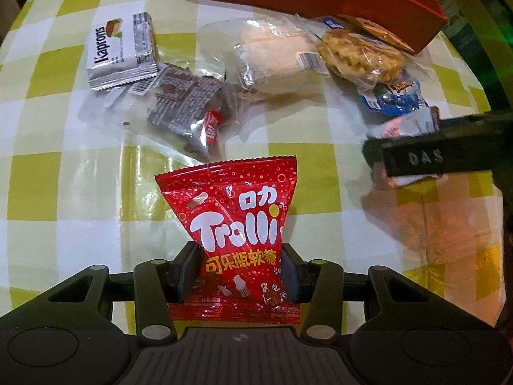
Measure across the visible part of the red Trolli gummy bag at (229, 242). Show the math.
Physical size ≈ 8.2 cm
Endpoints: (225, 161), (233, 320)
Size in the image = √((233 − 225)² + (320 − 161)²) = 159 px
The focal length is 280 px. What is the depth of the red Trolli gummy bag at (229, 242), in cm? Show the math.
Depth = focal length × physical size ÷ size in the image = 280 × 8.2 ÷ 159 = 14.4 cm
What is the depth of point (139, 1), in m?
0.229
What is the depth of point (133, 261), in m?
0.176
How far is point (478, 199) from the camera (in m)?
0.220
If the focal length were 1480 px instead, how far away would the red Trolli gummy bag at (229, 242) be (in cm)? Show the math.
Depth = focal length × physical size ÷ size in the image = 1480 × 8.2 ÷ 159 = 76.3 cm
